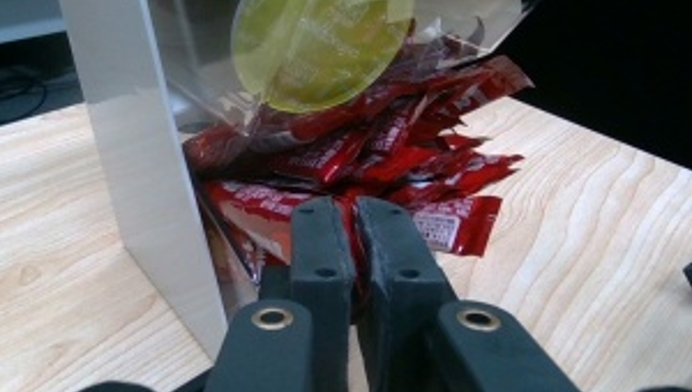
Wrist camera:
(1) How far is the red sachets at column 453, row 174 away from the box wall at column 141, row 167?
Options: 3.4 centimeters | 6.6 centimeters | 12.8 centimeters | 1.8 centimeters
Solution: 12.8 centimeters
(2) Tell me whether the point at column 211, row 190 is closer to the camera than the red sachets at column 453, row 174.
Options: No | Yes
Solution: Yes
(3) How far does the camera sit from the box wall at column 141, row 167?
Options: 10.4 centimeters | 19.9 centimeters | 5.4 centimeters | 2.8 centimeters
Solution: 19.9 centimeters
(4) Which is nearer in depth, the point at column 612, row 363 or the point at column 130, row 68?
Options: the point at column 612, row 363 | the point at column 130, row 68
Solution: the point at column 130, row 68
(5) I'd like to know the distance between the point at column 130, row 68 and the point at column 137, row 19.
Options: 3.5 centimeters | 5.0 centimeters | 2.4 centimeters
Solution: 2.4 centimeters
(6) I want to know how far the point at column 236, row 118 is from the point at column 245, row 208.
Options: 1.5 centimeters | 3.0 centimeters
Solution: 3.0 centimeters
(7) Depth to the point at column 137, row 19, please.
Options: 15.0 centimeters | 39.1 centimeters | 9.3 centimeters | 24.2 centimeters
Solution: 15.0 centimeters
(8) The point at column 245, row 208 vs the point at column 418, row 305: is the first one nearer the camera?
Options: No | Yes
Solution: No
